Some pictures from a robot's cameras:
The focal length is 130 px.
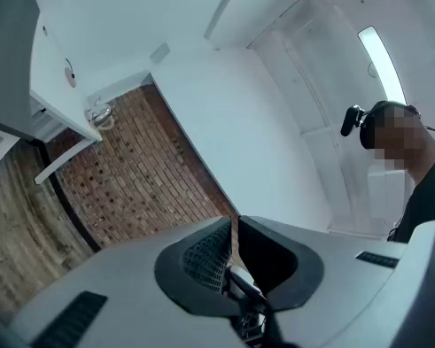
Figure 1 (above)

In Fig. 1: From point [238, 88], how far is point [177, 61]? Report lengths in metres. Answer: 0.79
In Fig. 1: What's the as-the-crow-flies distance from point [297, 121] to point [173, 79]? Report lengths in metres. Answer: 1.94
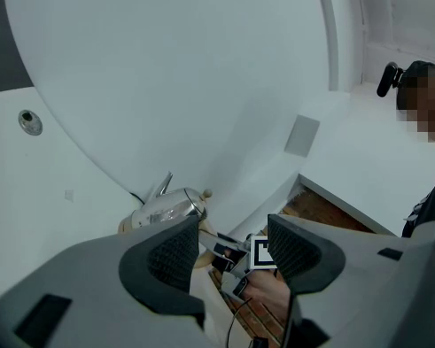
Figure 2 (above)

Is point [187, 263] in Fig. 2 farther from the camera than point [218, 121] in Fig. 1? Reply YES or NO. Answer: NO.
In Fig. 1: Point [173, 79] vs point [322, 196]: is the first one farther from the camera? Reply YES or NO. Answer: NO.
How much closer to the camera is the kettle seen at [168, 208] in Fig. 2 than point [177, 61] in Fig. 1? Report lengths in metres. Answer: 0.80
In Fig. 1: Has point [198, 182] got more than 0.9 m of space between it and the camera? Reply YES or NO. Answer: YES.
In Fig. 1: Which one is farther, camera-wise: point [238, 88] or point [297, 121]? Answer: point [297, 121]
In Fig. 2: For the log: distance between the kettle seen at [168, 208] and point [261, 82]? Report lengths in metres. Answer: 0.54
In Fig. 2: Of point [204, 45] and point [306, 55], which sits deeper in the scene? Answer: point [306, 55]
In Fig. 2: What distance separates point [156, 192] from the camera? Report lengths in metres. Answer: 0.49
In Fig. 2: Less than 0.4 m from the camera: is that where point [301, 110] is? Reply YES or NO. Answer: NO.
